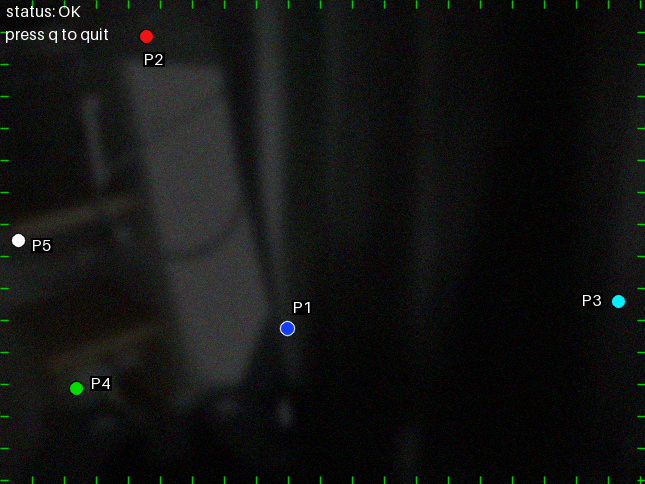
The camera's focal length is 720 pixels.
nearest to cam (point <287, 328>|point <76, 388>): point <287, 328>
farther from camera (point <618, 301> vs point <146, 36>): point <146, 36>
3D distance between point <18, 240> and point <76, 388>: 421 mm
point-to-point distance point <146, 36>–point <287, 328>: 1391 mm
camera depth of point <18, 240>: 1690 mm
